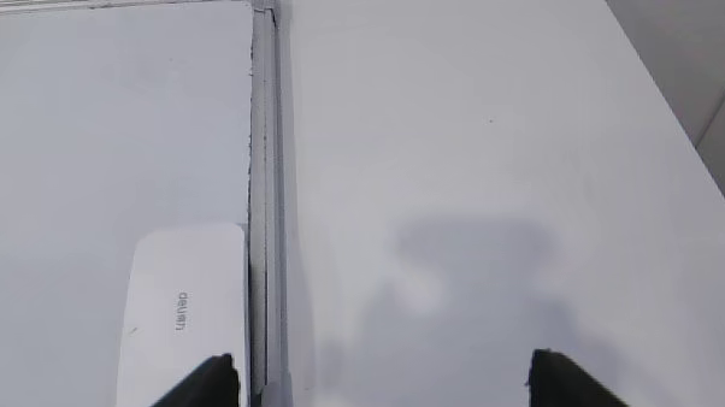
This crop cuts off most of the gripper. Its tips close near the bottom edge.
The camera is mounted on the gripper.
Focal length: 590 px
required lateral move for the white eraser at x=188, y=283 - left
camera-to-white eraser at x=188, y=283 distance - 32.1 cm
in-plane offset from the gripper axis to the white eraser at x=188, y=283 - left by 10.2 cm, then down by 6.8 cm
